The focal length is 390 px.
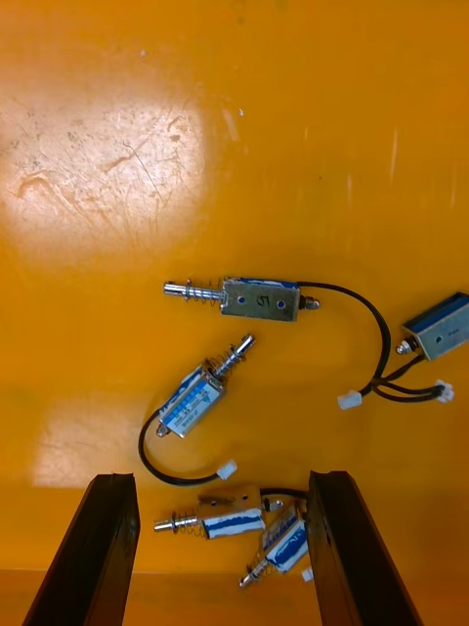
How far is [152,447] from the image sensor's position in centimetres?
18.1

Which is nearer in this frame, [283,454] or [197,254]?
[197,254]

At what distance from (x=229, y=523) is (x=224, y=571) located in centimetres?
4.5

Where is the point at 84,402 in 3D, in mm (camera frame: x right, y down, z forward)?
(-64, 45, 175)

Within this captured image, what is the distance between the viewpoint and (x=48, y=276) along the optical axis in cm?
16.2

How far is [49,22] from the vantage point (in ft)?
0.461

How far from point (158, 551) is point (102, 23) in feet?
0.777

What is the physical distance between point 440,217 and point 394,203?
0.020 m

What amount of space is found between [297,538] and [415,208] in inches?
6.15

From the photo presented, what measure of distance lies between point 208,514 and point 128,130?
169mm

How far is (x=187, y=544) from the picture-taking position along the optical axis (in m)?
0.194

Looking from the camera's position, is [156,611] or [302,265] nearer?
[302,265]

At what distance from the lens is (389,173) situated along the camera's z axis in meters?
0.153

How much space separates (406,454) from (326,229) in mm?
115

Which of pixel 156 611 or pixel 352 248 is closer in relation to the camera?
pixel 352 248

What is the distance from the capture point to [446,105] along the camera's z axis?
0.147 metres

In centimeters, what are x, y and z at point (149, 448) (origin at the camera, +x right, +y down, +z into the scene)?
(-3.6, 6.8, 18.1)

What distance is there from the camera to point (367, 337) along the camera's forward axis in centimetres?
16.9

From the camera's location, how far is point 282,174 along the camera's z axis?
153mm

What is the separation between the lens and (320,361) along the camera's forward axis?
171 mm

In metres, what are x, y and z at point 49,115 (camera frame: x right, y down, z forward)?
(-0.068, -0.073, 0.148)
